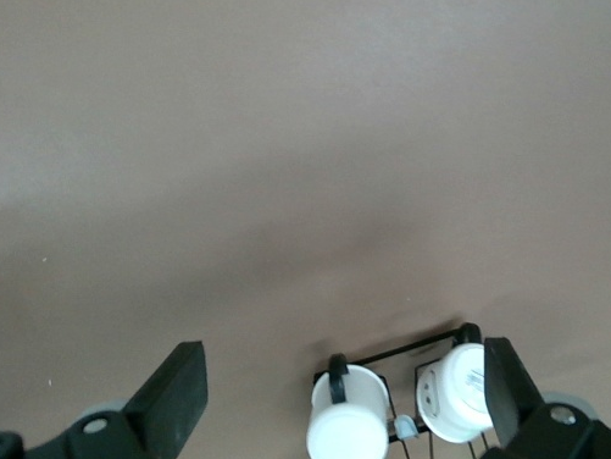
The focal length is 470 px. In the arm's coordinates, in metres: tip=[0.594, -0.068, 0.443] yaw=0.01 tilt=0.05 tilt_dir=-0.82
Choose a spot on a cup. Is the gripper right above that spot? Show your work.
Cup: at (451, 386)
Where the gripper would land: (354, 169)
Error right in the picture ≈ 0.104 m
Error up in the picture ≈ -0.227 m
Picture right, in the arm's axes = (cos(yaw), sin(yaw)) = (cos(0.01), sin(0.01)) = (1.000, 0.010)
Picture up, in the arm's axes = (-sin(yaw), cos(yaw)) = (-0.010, 1.000)
Move = error right × picture right + error up × picture up = 0.104 × (1.000, 0.010) + (-0.227) × (-0.010, 1.000) = (0.106, -0.226) m
Goal = tip + move = (0.594, -0.068) + (0.106, -0.226) = (0.700, -0.294) m
Length of the move = √(0.106² + (-0.226)²) = 0.250 m
Lined up (within 0.02 m)? 0.250 ≥ 0.02, so no
